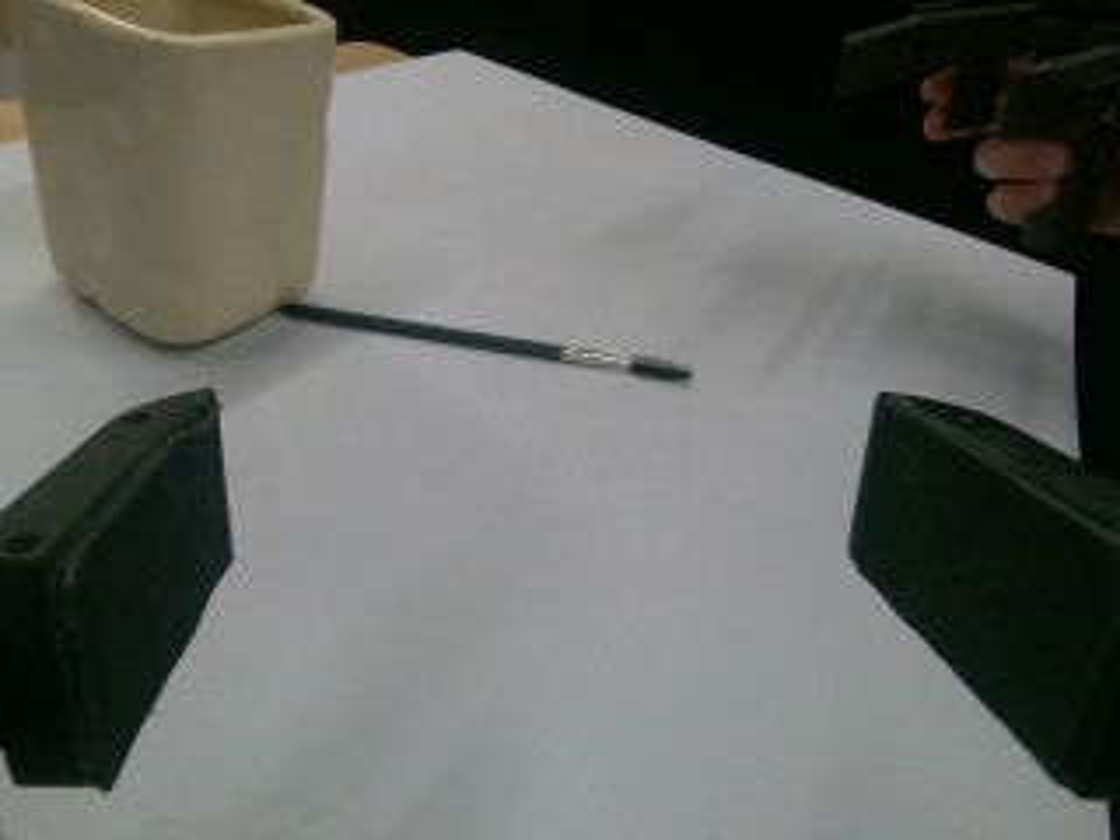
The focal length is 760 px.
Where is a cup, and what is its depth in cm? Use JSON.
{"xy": [176, 85], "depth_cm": 21.3}
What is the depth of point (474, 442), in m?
0.268
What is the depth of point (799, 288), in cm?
41.2
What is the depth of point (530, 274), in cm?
37.2
